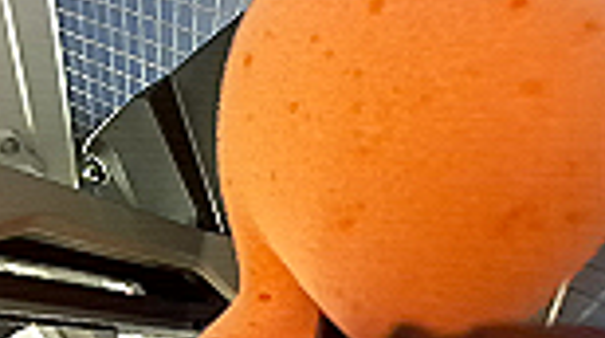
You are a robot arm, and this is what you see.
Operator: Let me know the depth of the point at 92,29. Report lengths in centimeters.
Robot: Approximately 82.5 cm.
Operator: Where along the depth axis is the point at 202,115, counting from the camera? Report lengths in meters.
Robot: It's 0.463 m away.
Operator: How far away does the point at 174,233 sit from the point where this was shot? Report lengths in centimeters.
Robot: 26.7 cm from the camera.
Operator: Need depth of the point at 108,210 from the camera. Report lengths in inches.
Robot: Maybe 9.4 in.
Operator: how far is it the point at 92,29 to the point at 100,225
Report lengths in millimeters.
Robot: About 806 mm, straight-line.
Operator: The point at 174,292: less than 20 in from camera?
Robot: yes
